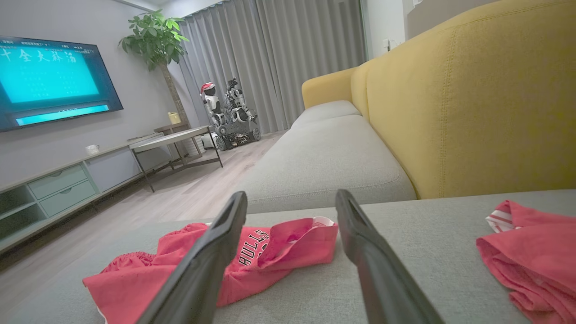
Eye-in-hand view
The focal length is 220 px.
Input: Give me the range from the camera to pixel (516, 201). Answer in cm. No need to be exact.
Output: Roughly 33 centimeters.
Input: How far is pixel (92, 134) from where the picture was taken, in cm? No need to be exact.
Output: Close to 223 centimeters.
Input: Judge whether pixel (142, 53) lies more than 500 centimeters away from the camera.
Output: no
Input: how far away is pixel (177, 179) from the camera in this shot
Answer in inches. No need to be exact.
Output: 96 inches or so.
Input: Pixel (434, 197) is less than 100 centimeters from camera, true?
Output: yes
